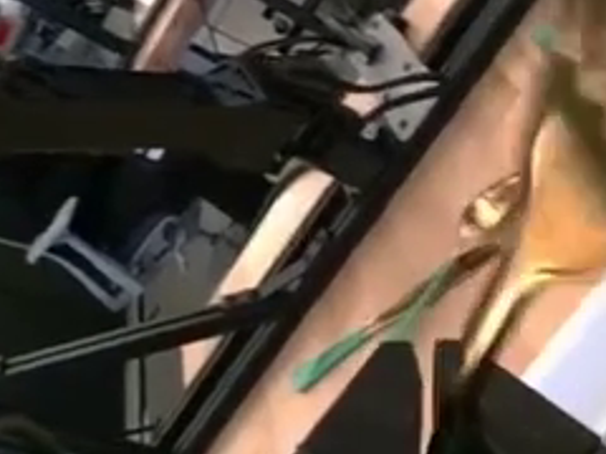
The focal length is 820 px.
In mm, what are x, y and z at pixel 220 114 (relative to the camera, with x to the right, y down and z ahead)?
(-53, -73, 542)

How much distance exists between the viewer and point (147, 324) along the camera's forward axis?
697 mm

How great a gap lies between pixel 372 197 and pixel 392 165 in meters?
0.031

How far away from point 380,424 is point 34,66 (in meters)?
0.409

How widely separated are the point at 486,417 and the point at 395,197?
571 millimetres

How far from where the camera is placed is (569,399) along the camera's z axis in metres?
0.370

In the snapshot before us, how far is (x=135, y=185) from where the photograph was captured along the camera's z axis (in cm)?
237.5

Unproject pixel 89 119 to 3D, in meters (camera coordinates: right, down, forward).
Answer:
(-0.119, -0.060, 0.469)

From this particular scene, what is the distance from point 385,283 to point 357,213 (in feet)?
0.238

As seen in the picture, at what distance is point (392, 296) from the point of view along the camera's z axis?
0.589 m

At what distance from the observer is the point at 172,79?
1.733ft

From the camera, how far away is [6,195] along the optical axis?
2.358m

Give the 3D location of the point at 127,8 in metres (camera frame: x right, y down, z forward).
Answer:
(-0.448, -0.561, 2.143)

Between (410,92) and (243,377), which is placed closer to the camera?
(410,92)

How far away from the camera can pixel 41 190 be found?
2368mm

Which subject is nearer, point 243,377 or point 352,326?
point 352,326

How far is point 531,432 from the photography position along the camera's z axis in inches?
2.86

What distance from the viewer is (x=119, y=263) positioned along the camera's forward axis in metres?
2.474

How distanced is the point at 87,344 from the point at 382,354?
63.3 cm

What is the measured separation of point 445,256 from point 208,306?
0.235m
